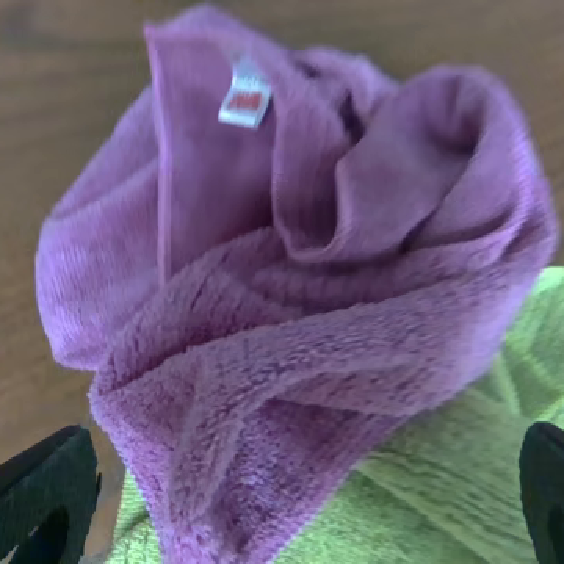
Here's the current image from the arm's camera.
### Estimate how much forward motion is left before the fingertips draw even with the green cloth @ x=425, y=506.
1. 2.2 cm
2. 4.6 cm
2. 4.6 cm

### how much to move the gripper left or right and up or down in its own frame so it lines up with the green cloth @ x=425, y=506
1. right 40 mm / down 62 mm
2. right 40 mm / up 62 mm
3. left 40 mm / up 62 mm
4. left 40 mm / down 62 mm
1. right 40 mm / down 62 mm

